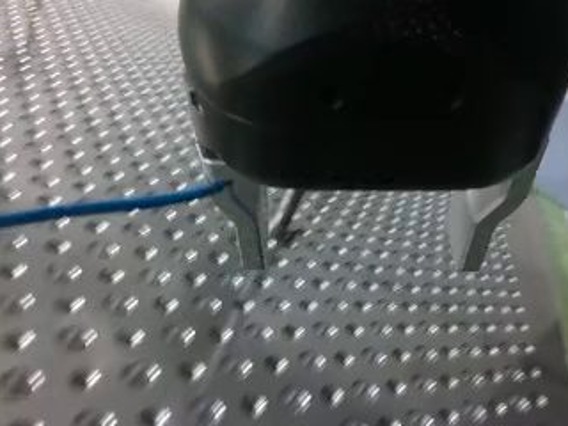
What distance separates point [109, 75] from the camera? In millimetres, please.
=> 354 mm.
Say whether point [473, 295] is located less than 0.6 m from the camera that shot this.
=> Yep.
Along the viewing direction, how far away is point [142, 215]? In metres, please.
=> 0.22 m.
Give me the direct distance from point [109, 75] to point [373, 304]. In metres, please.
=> 0.23 m.
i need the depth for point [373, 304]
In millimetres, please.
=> 226 mm.
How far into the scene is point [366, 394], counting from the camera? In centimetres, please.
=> 17 cm.
